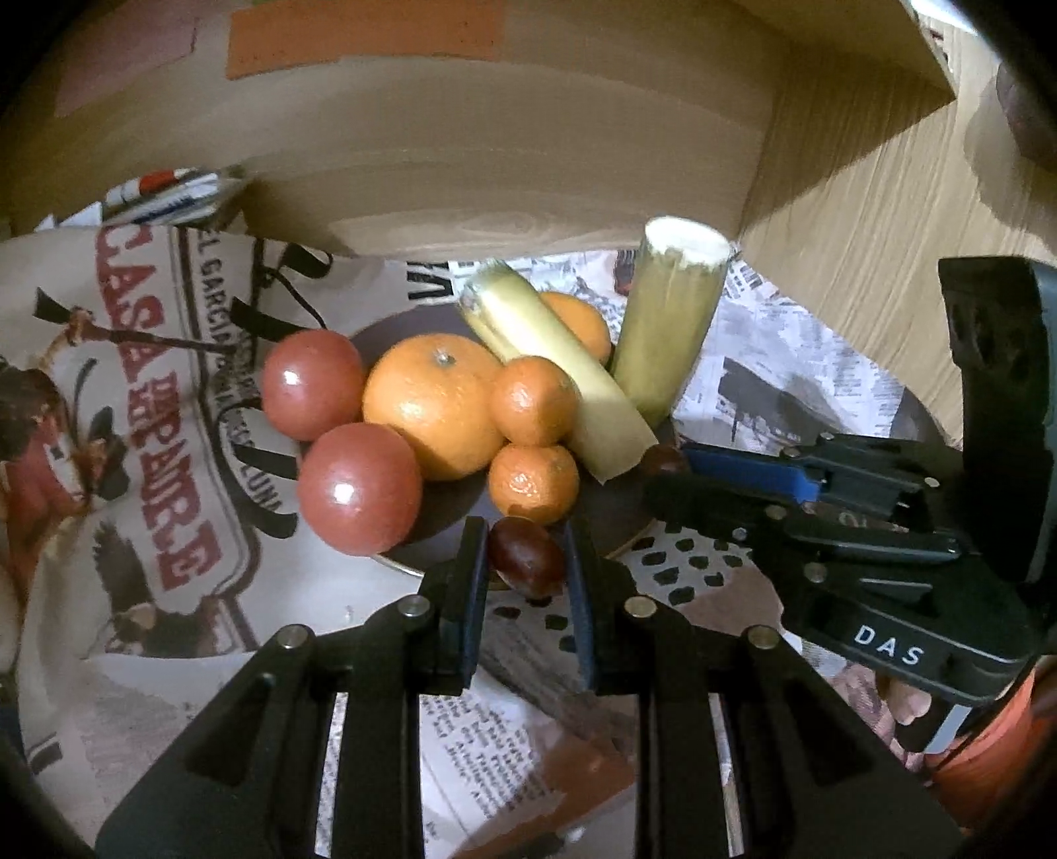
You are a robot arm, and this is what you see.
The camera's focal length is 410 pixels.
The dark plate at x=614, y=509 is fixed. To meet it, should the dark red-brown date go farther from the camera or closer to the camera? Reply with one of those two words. farther
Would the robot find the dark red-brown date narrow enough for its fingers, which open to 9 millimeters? no
